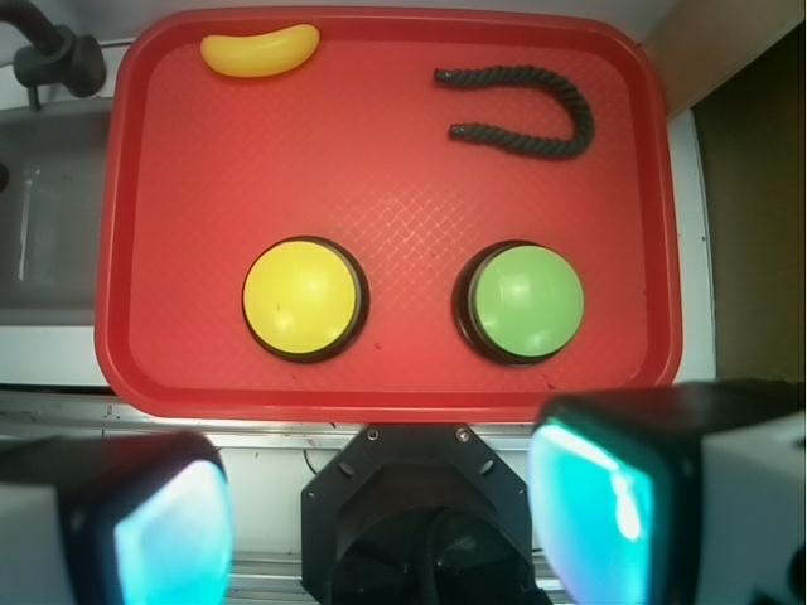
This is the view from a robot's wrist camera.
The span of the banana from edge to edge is 3.0 cm.
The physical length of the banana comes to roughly 8.6 cm.
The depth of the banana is 28.9 cm.
